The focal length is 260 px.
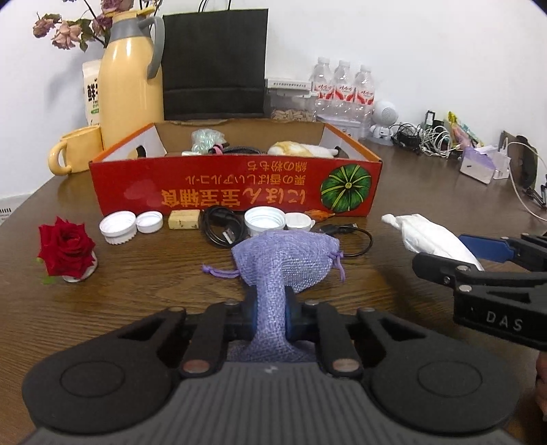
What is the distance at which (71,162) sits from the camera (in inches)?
14.87

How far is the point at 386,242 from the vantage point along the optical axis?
9.94 inches

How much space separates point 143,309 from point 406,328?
16.8 centimetres

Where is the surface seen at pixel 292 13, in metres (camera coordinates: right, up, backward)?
(0.055, 0.580, -0.507)

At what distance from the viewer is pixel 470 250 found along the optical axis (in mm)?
174

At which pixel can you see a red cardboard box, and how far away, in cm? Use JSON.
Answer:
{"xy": [236, 186], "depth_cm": 25.6}

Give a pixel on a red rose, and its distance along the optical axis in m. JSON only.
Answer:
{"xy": [65, 246], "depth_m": 0.155}

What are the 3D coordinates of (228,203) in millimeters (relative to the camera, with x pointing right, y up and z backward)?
(-46, 26, -266)

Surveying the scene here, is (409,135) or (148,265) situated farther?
(409,135)

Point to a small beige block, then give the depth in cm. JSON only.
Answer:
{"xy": [183, 218], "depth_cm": 24.6}

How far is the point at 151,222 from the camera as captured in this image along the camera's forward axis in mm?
241

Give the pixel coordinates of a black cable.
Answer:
(220, 228)

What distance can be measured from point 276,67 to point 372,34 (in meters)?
0.318

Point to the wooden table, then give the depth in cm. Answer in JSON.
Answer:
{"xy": [143, 294], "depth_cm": 17.5}

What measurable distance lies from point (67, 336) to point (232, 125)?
1.338 feet

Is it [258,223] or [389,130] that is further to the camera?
[389,130]

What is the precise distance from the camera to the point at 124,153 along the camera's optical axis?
29.7 cm

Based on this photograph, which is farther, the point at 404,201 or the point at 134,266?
the point at 404,201

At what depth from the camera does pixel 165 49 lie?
1.460 ft

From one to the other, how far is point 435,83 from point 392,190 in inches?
24.09

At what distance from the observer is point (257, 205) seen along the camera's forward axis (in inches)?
10.70

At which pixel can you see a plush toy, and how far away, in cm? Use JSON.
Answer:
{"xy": [300, 149], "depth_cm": 32.0}

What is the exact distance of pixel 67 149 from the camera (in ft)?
1.183
